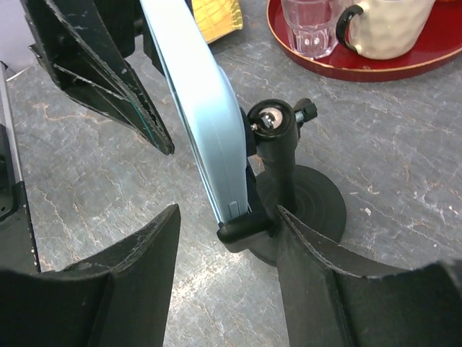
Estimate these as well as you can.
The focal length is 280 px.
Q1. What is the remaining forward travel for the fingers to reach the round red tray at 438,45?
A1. 27.2 cm

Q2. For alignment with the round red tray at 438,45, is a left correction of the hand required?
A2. nope

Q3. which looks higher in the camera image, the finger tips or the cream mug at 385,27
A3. the cream mug at 385,27

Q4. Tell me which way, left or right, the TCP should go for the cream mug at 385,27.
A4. right

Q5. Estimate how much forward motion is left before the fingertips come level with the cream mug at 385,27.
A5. 25.3 cm

